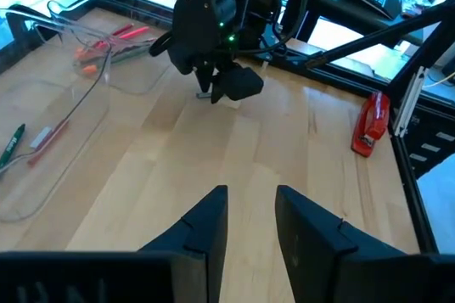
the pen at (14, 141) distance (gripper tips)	39.7 centimeters
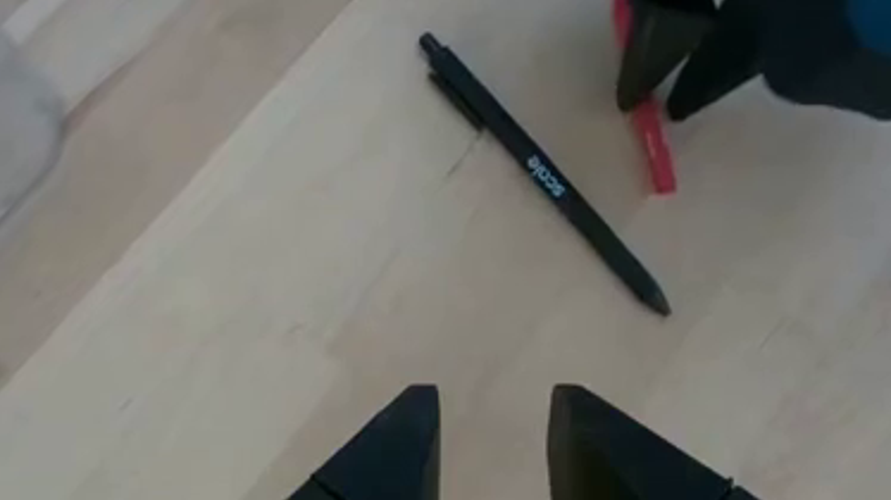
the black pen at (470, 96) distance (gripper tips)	21.8 centimeters
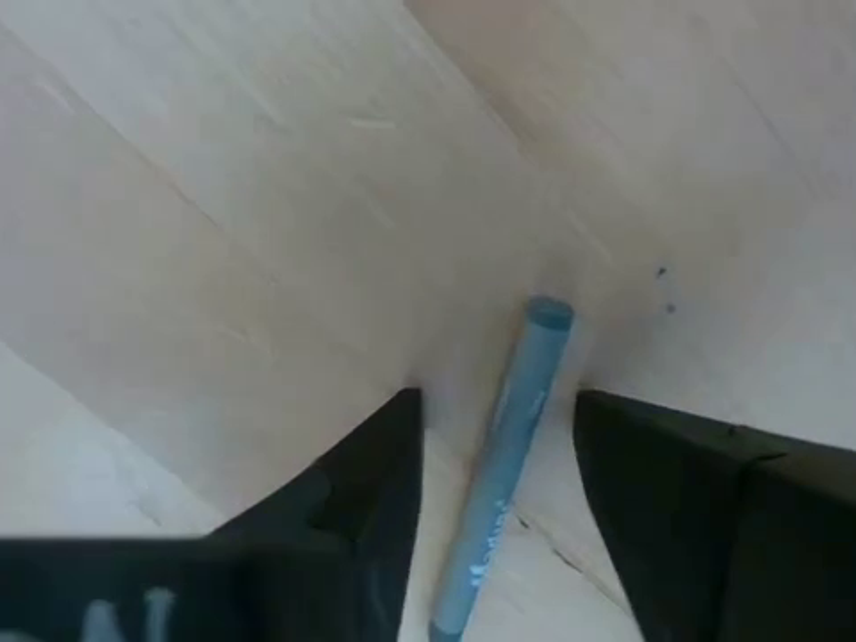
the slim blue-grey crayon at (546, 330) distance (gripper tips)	1.8 centimeters
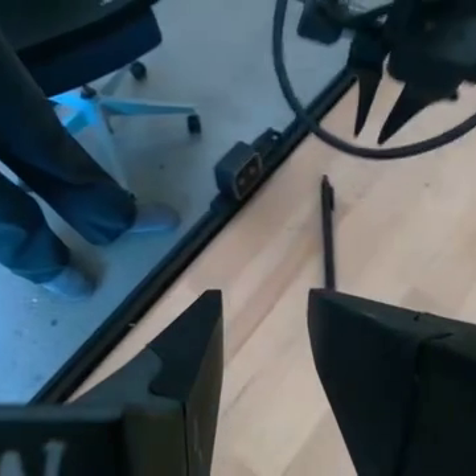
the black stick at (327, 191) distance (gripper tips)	38.2 centimeters
